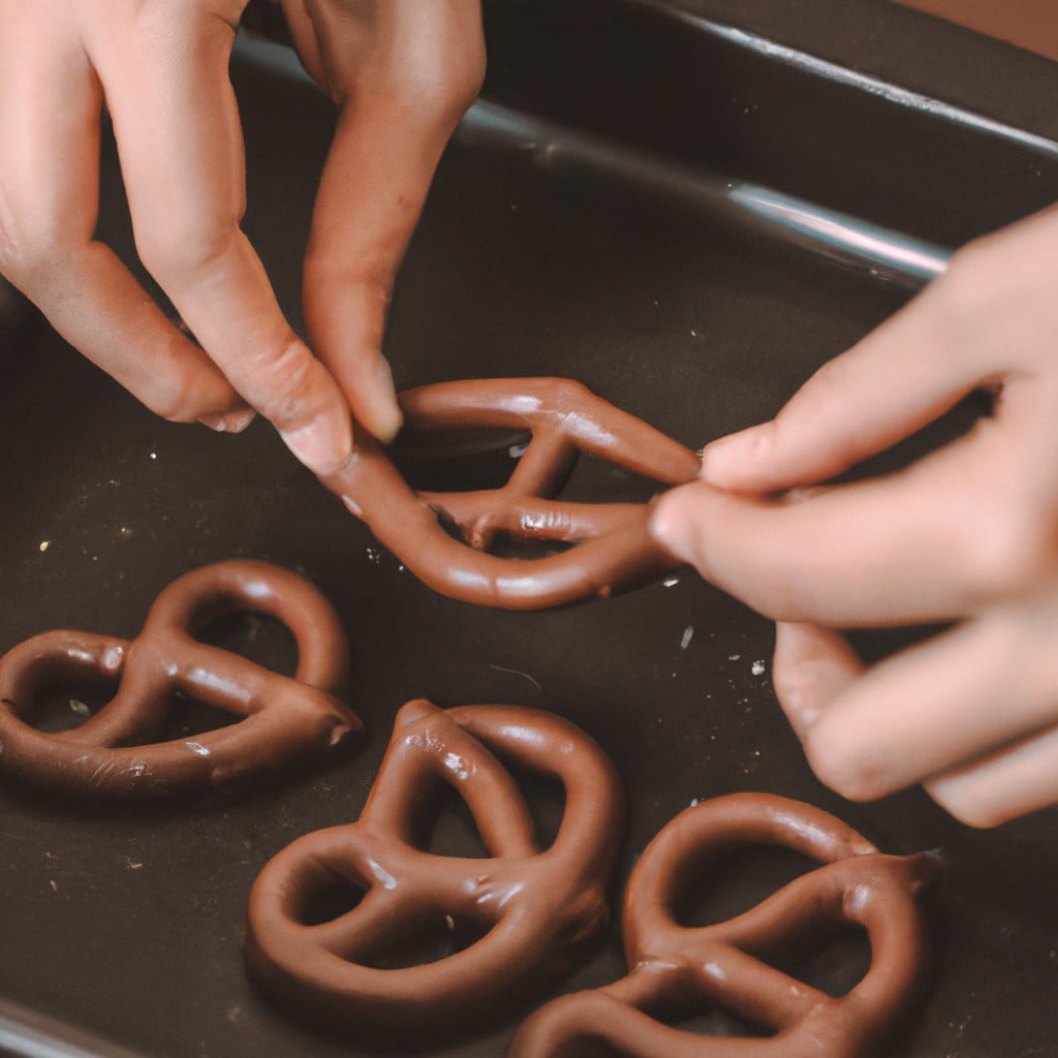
Input: what is distance between the chocolate covered pretzel seen at (441,888) and the pretzel knot seen at (523,496)
(Unit: cm)
Output: 7.1 cm
Input: For this image, determine the depth of the pretzel knot seen at (523,496). (Unit: cm)
Output: 35.8 cm
